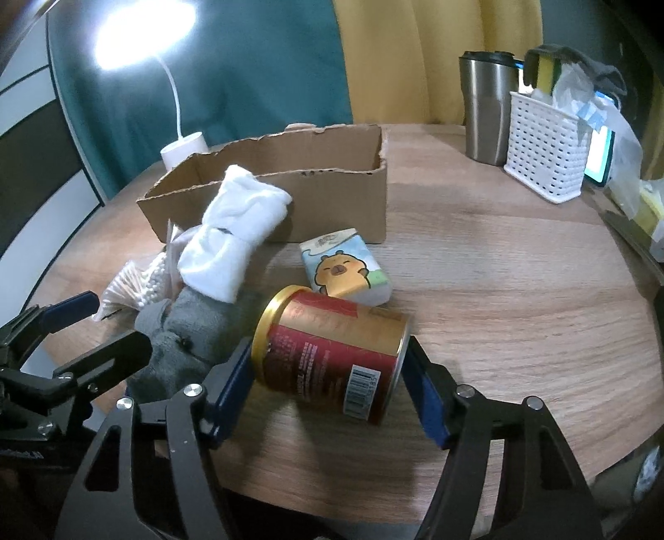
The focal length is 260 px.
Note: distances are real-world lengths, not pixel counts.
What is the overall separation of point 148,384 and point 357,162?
0.28 m

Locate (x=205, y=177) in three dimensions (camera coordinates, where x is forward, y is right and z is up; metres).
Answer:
(0.312, -0.173, 0.134)

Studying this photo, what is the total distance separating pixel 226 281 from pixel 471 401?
0.13 metres

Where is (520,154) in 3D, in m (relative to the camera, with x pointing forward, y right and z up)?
(0.224, 0.236, 0.146)

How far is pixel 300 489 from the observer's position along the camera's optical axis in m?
0.09

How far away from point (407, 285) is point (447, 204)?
0.12 meters

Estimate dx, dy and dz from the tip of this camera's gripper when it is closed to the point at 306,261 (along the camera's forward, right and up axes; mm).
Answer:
(43, -16, 44)

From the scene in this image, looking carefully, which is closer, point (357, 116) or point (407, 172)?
point (407, 172)

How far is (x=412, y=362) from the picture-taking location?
96 mm

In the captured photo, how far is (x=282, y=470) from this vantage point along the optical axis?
0.334ft

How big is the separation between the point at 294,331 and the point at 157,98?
70.8 cm

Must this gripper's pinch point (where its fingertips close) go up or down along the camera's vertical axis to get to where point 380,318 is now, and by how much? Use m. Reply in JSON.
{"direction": "up", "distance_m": 0.018}

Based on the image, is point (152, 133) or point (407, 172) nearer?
point (407, 172)

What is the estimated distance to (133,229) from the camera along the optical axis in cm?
31.8

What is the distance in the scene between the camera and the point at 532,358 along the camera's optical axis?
0.12 m

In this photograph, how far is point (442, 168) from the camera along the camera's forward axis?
289 mm

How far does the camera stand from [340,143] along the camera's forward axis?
0.26 metres

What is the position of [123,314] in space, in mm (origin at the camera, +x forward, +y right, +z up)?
(192, -205, -42)

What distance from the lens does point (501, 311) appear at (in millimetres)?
143

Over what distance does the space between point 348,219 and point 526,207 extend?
20.3 cm

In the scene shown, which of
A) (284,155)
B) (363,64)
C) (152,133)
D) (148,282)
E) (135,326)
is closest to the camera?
(135,326)

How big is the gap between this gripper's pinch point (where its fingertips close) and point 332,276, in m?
0.04

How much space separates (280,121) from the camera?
48.9 cm

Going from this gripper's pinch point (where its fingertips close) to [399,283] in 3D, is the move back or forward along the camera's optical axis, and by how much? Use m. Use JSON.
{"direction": "forward", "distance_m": 0.046}

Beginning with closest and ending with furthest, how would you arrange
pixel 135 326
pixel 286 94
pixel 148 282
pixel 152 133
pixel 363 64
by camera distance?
pixel 135 326 → pixel 148 282 → pixel 363 64 → pixel 286 94 → pixel 152 133

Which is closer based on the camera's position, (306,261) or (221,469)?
(221,469)

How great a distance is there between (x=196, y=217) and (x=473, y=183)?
0.30 metres
